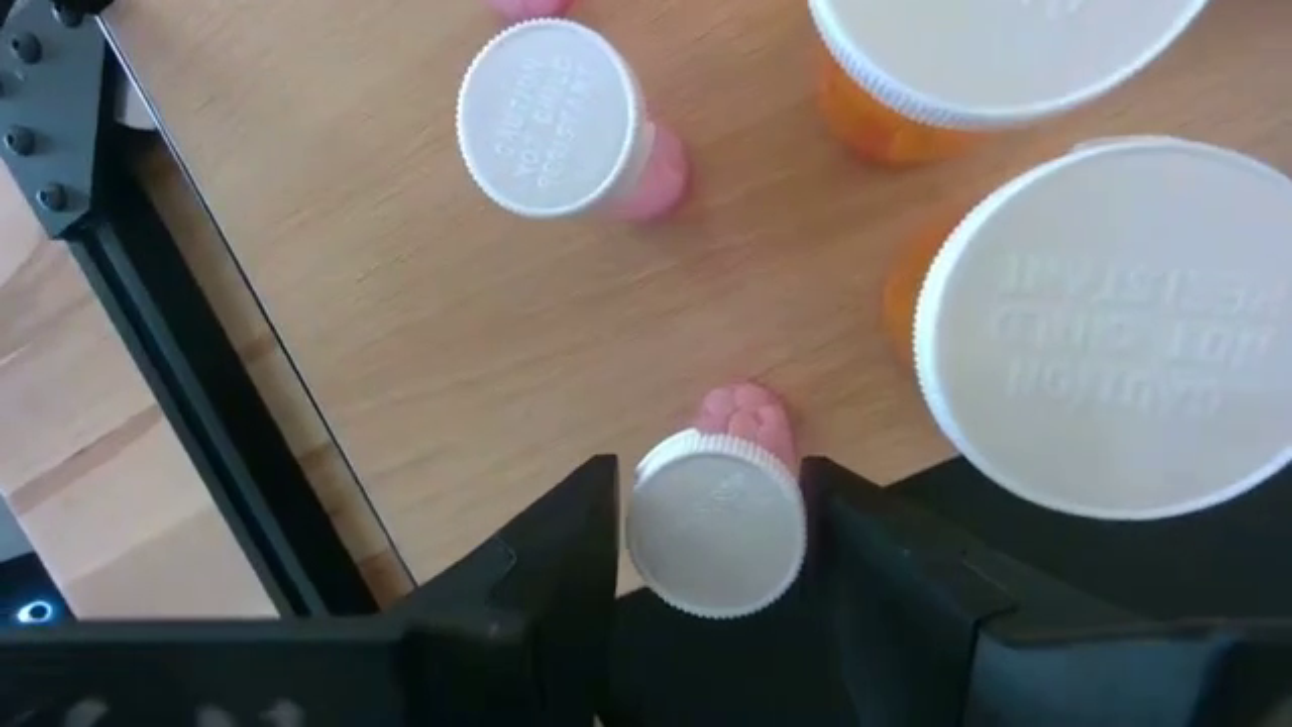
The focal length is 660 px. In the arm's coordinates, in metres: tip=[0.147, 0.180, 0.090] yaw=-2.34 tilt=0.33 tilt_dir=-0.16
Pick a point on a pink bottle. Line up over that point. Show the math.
Pink bottle: at (711, 530)
Spot straight below the gripper: (712, 484)
Offset right in the picture ≈ 0.001 m
Offset up in the picture ≈ -0.004 m
Picture right, in the arm's axes = (cos(yaw), sin(yaw)) = (cos(-2.34), sin(-2.34)) = (-0.696, -0.718)
Picture up, in the arm's axes = (-sin(yaw), cos(yaw)) = (0.718, -0.696)
Move = offset right × picture right + offset up × picture up = 0.001 × (-0.696, -0.718) + (-0.004) × (0.718, -0.696) = (-0.004, 0.002) m
Goal = tip + move = (0.147, 0.180) + (-0.004, 0.002) = (0.143, 0.182) m
Distance to move = √((-0.004)² + 0.002²) = 0.004 m
Lined up to begin with (within 0.02 m)? 0.004 < 0.02, so yes
